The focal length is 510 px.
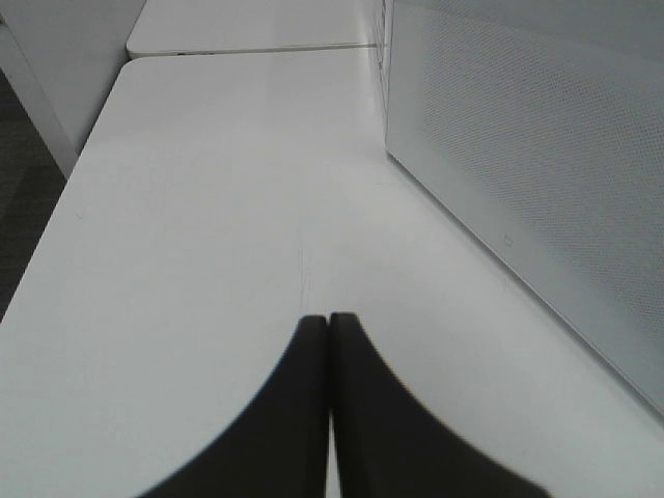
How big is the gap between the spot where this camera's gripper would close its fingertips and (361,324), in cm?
28.6

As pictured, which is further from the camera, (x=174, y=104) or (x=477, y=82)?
(x=174, y=104)

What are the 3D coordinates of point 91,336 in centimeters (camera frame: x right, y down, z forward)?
(-18.8, 8.7, 40.8)

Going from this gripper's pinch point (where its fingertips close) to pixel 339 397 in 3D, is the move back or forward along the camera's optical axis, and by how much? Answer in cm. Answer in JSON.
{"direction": "back", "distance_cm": 3.3}

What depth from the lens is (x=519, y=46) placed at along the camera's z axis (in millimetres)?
318

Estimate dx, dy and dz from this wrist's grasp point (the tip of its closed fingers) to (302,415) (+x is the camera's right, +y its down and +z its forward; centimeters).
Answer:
(-0.4, -0.3, -4.3)

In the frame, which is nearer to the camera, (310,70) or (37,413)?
(37,413)

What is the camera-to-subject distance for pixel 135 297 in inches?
17.02

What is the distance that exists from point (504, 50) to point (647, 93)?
0.323 ft

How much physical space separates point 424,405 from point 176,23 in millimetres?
658

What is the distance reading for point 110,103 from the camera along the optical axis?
63.5cm

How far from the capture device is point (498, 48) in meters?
0.335

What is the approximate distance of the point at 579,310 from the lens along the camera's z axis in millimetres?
371

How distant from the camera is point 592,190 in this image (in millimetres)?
311

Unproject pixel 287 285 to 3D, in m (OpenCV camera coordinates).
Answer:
(-0.036, 0.050, 0.431)

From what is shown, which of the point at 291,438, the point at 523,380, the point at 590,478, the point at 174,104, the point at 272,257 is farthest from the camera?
the point at 174,104

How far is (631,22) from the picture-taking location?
25.0cm

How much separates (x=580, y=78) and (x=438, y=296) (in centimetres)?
19.6

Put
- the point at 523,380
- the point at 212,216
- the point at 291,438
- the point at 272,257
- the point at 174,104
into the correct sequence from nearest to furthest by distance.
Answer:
the point at 291,438 < the point at 523,380 < the point at 272,257 < the point at 212,216 < the point at 174,104

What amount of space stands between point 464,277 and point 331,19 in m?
0.484

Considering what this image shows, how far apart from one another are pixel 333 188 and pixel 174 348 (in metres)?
0.213

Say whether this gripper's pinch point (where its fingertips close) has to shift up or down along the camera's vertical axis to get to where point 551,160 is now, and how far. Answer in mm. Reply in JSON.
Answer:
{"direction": "up", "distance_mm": 74}

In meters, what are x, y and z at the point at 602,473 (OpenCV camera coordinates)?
(0.170, 0.154, 0.322)

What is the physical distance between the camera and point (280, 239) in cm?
46.8

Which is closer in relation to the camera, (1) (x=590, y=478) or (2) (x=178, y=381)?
(1) (x=590, y=478)

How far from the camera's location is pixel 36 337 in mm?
410

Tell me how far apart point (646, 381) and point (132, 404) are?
35.3 centimetres
